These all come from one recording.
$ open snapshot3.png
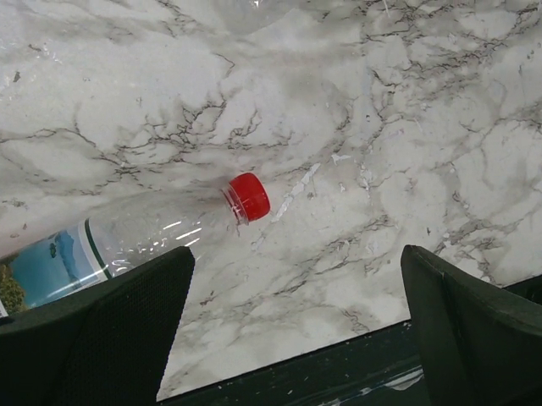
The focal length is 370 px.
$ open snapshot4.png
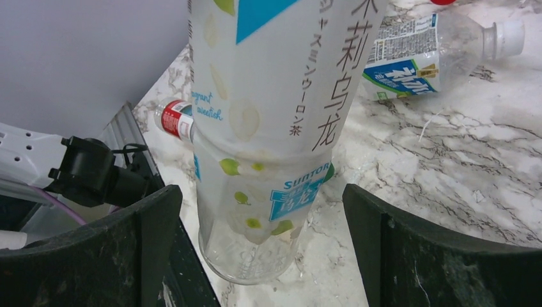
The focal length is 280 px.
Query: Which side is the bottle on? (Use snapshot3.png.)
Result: left
